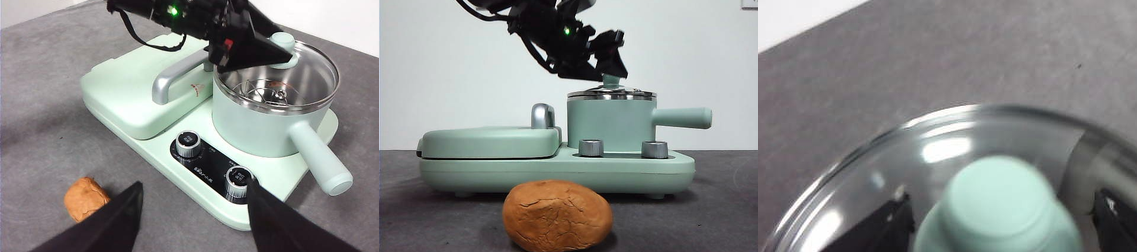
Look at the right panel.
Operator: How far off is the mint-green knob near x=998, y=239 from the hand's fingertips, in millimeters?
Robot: 15 mm
